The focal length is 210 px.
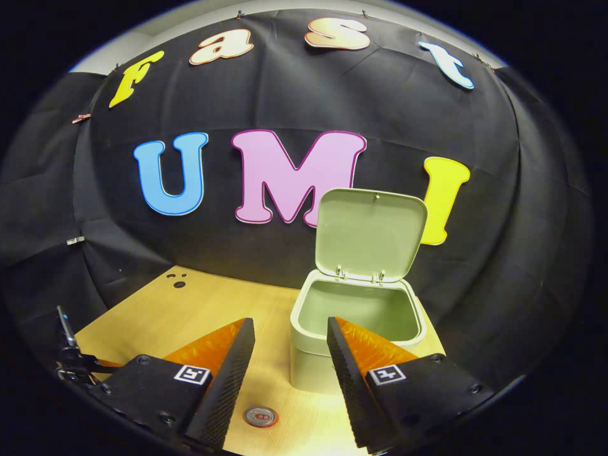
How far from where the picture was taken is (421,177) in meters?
0.47

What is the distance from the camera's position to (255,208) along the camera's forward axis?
0.56 meters

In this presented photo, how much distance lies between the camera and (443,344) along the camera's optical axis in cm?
56.8

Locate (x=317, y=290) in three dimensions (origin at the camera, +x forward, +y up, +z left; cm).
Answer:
(41.0, -14.7, -3.0)

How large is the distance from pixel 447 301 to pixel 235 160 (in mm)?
961

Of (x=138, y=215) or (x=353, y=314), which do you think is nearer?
(x=353, y=314)

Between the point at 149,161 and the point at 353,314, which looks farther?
the point at 149,161

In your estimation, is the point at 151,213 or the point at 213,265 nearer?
the point at 151,213

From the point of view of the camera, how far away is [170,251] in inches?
28.03

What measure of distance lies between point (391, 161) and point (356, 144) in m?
0.10

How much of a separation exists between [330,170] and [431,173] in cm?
28.1

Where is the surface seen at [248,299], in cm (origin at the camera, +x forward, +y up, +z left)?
(65.6, -28.4, 19.1)

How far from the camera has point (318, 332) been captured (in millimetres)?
455

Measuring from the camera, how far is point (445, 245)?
0.55m

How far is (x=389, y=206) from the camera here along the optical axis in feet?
1.03

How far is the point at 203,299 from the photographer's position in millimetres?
620

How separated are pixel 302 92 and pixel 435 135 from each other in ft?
1.24

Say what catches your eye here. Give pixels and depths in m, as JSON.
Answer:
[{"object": "open bin", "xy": [356, 316], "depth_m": 0.426}]
